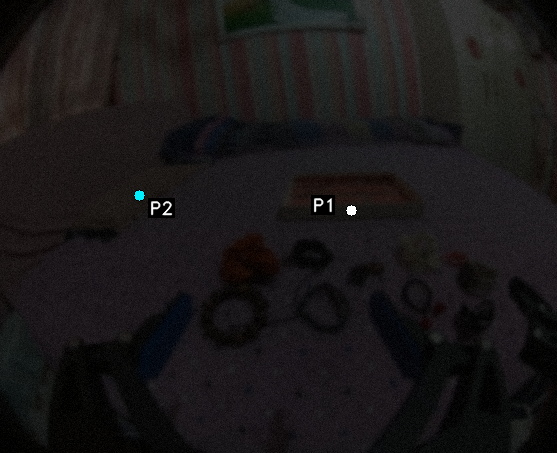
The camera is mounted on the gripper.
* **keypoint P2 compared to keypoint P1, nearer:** Keypoint P1
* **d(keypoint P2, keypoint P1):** 783 millimeters
